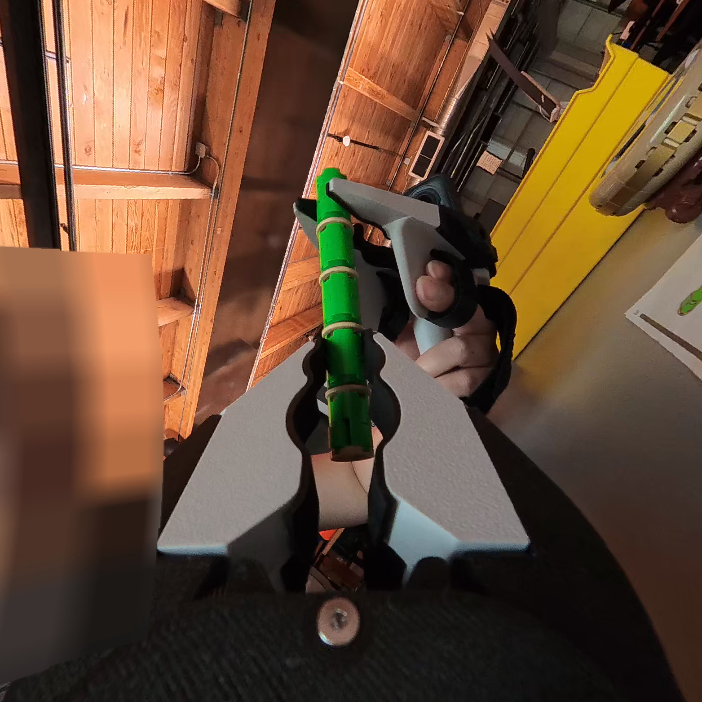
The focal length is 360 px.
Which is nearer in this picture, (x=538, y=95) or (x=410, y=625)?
(x=410, y=625)

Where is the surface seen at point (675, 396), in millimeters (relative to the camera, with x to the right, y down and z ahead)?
(117, 17, 133)

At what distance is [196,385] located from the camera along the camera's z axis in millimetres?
4311

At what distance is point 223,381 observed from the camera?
4540mm

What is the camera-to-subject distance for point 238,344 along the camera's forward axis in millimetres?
4274

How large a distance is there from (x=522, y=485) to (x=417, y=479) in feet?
0.070

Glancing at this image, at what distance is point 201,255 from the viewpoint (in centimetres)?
366.1

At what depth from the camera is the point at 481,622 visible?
48 millimetres

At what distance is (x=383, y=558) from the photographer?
0.255 metres

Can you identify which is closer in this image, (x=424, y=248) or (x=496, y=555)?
(x=496, y=555)

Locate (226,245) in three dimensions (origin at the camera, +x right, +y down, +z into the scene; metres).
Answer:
(-1.198, -0.993, 3.497)

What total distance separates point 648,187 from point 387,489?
0.802 feet

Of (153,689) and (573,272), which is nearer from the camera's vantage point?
(153,689)

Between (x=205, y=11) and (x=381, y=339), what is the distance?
3.701 meters

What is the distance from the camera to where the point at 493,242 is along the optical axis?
384mm

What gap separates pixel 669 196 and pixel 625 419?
151 millimetres

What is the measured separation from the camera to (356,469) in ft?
1.524
